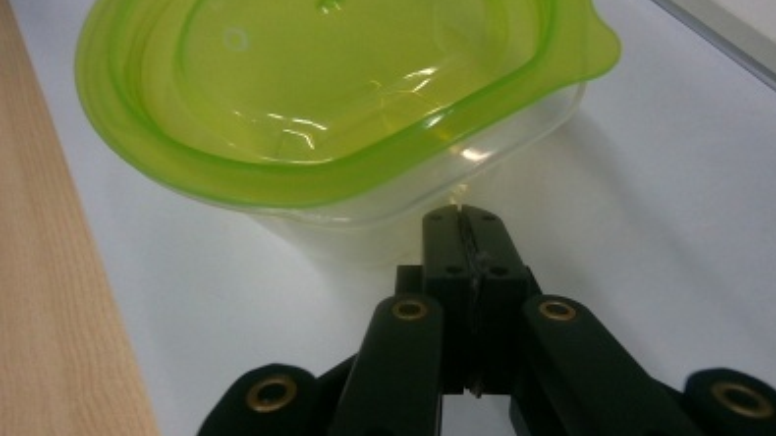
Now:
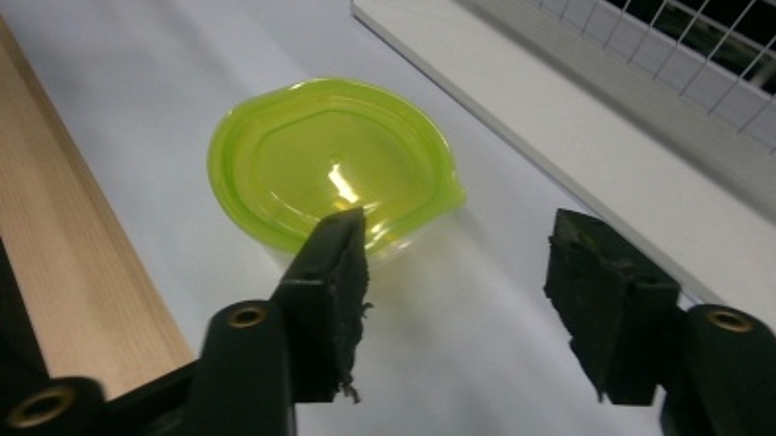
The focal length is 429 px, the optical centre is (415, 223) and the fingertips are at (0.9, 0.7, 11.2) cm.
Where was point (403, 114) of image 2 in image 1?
out of view
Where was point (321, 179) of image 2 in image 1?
[314, 53]
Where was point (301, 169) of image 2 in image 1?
[272, 50]
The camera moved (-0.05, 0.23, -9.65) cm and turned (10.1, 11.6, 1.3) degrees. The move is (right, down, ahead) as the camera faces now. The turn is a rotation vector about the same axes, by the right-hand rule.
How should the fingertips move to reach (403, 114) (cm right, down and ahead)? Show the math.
In image 1: out of view, so can't triangulate
Depth by eye: about 20.4 cm
Right of the camera = (x - centre x) * depth / focal length = (403 - 415) * 20.4 / 429 = -0.6 cm
Down from the camera = (y - centre y) * depth / focal length = (114 - 223) * 20.4 / 429 = -5.2 cm
From the fingertips = (right, down, depth) - fingertips = (-0.6, -5.2, 20.4) - (0.9, 0.7, 11.2) = (-1.5, -5.9, 9.2) cm
Between the fingers? no
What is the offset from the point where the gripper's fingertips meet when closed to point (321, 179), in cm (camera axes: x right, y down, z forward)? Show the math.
In image 1: (314, 53)
Lens distortion: small
With the camera's turn undone = (314, 53) rotated by (-10.1, -11.6, -1.3) degrees = (221, 130)
Disparity in x = 221 - 321 = -100 px
Pixels from centre = 221 - 415 = -194 px
Depth = (focal length * move right - pixels from centre * move ahead) / disparity = (429 * (-0.05) - (-194) * (-9.65)) / (-100) = (-21.45 - 1872.1) / (-100) = -1893.55 / (-100) = 18.9 cm
Right of the camera = (x - centre x) * depth / focal length = (321 - 415) * 18.9 / 429 = -4.1 cm
Down from the camera = (y - centre y) * depth / focal length = (179 - 223) * 18.9 / 429 = -1.9 cm
From the fingertips = (right, down, depth) - fingertips = (-4.1, -1.9, 18.9) - (0.9, 0.7, 11.2) = (-5.0, -2.6, 7.7) cm
Between the fingers? no
